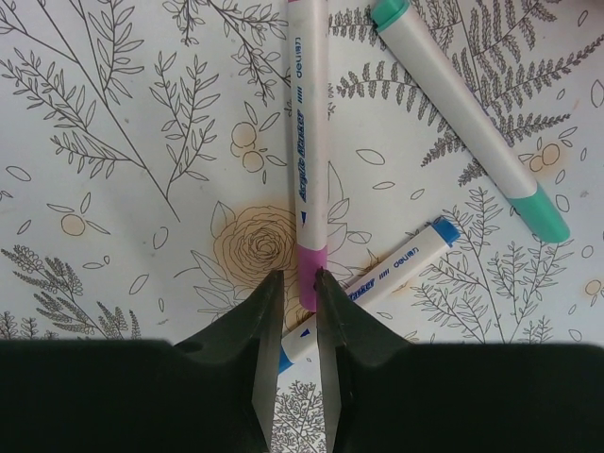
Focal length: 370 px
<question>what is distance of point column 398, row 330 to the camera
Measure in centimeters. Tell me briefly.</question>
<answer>Maybe 18.2cm.</answer>
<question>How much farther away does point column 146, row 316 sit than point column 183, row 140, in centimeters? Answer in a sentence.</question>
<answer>It's 2.9cm deeper.</answer>
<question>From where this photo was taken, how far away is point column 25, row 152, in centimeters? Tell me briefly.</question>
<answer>Somewhere near 13.3cm.</answer>
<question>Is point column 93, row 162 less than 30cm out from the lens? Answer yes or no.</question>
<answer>Yes.</answer>
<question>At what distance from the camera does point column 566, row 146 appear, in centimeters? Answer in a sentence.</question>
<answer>Point column 566, row 146 sits about 15.1cm away.</answer>
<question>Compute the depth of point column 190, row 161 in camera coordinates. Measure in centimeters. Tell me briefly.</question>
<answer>Looks like 14.0cm.</answer>
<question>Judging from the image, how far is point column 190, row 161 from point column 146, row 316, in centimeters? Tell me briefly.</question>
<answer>Roughly 7.5cm in a straight line.</answer>
